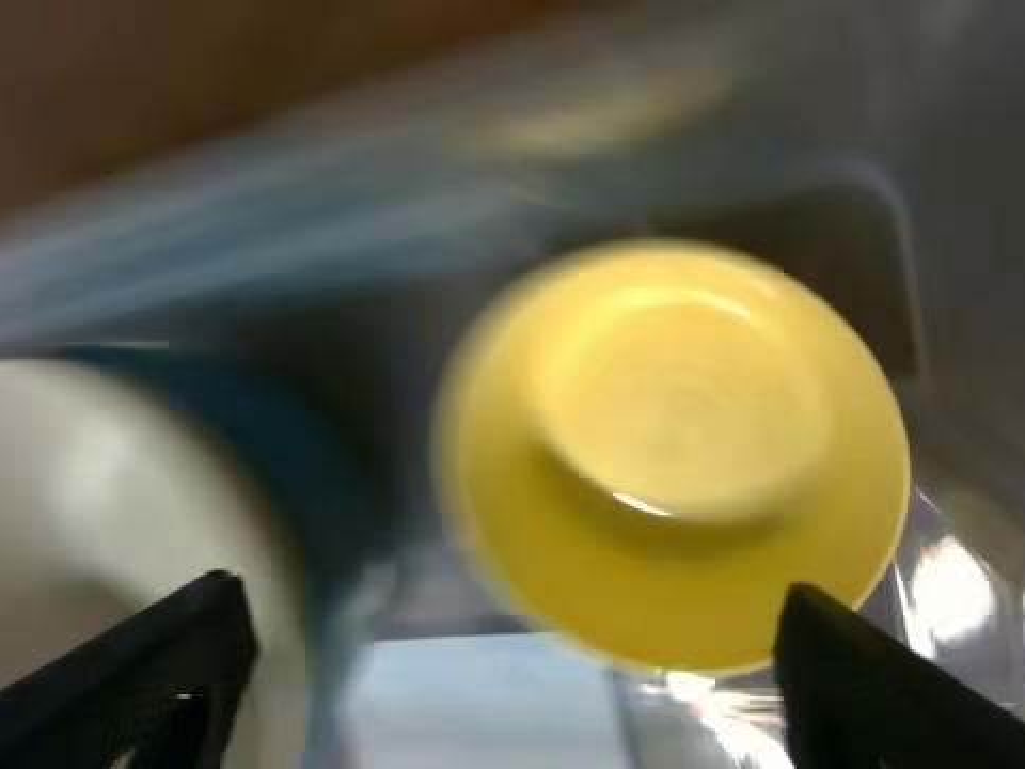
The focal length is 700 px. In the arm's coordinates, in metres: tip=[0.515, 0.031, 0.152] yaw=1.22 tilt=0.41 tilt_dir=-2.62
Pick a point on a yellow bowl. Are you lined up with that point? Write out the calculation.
Yellow bowl: pixel (673, 445)
Where the gripper would land: (648, 413)
Gap right in the image: about 0.009 m
Gap up in the image: about -0.010 m
Image right, in the arm's axes = (cos(yaw), sin(yaw)) = (cos(1.22), sin(1.22)) = (0.344, 0.939)
Image up, in the arm's axes = (-sin(yaw), cos(yaw)) = (-0.939, 0.344)
Move = gap right * image right + gap up * image up = 0.009 * (0.344, 0.939) + (-0.010) * (-0.939, 0.344) = (0.012, 0.005) m
Goal = tip + move = (0.515, 0.031) + (0.012, 0.005) = (0.527, 0.036) m
Distance to move = sqrt(0.012^2 + 0.005^2) = 0.013 m
Lined up (within 0.02 m)? 0.013 < 0.02, so yes
